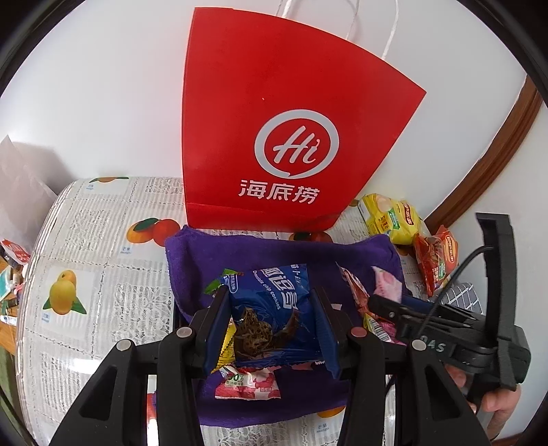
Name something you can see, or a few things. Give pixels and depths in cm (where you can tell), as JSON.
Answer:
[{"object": "red paper bag", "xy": [284, 137], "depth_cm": 18.0}, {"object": "blue chocolate-chip cookie packet", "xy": [271, 285], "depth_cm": 11.3}, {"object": "purple towel", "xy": [240, 250], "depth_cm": 25.7}, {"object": "fruit-print tablecloth", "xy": [86, 240]}]

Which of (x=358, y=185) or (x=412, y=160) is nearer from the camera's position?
(x=358, y=185)

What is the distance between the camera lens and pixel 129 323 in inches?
7.43

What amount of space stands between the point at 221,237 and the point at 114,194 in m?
0.221

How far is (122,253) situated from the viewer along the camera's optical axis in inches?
9.22

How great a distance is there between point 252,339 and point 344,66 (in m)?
0.204

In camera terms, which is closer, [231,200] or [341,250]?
[231,200]

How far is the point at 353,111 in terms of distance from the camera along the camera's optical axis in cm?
15.8

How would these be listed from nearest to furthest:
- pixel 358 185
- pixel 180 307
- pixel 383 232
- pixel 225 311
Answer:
pixel 225 311 → pixel 180 307 → pixel 358 185 → pixel 383 232

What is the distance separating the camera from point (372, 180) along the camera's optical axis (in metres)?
0.404

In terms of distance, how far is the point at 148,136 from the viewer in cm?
26.0

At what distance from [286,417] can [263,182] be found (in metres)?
0.250

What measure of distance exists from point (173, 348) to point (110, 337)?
0.197m

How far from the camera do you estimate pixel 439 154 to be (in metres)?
0.338

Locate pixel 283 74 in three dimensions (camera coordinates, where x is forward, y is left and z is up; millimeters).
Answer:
(128, -10, 128)

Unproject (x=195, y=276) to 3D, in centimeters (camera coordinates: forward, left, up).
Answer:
(23.2, 8.7, -4.4)

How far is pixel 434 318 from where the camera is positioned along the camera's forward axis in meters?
0.117

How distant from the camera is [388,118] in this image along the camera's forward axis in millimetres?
163
